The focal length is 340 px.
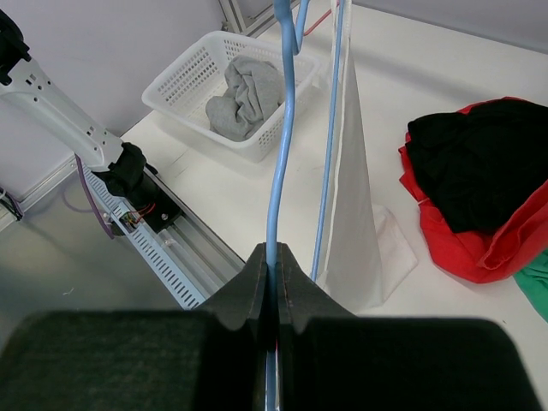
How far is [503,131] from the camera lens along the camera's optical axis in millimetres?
531

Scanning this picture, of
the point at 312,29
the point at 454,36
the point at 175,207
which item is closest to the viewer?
the point at 175,207

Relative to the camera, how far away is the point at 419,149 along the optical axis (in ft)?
1.932

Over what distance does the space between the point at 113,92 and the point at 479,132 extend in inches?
32.03

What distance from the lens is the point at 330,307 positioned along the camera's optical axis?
0.079 meters

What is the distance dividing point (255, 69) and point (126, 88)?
0.365 metres

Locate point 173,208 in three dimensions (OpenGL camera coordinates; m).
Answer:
(-0.207, 0.003, -0.680)

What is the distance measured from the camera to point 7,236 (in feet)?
2.575

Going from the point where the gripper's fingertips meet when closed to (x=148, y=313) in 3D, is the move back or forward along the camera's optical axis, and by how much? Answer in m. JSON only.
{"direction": "back", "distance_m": 0.116}

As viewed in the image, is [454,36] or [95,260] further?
[454,36]

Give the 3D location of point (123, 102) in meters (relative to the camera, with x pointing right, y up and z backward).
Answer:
(-0.395, 0.281, -0.866)

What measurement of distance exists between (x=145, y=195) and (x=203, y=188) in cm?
11.6

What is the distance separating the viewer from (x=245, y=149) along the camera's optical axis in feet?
1.987

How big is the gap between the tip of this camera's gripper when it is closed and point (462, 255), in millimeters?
434

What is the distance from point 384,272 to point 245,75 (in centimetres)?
49.8

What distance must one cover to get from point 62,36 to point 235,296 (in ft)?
2.778

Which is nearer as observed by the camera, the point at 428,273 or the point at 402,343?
the point at 402,343

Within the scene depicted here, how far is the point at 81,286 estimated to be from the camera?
65.9 cm

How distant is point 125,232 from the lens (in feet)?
2.279

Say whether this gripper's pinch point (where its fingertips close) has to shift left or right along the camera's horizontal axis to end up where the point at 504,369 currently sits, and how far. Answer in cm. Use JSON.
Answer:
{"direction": "right", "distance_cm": 2.2}

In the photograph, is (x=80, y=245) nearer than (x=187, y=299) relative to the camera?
No

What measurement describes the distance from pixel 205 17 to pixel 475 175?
0.771 m

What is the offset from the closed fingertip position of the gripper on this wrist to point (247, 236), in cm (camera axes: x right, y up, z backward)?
(-5.0, -3.2, -46.9)

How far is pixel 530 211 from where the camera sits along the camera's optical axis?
1.193 feet

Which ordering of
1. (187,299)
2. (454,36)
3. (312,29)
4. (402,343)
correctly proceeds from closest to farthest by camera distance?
(402,343), (187,299), (454,36), (312,29)

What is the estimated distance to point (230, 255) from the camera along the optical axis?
60.5 cm

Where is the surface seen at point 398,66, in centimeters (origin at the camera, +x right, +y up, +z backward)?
(27.7, 32.2, -74.3)
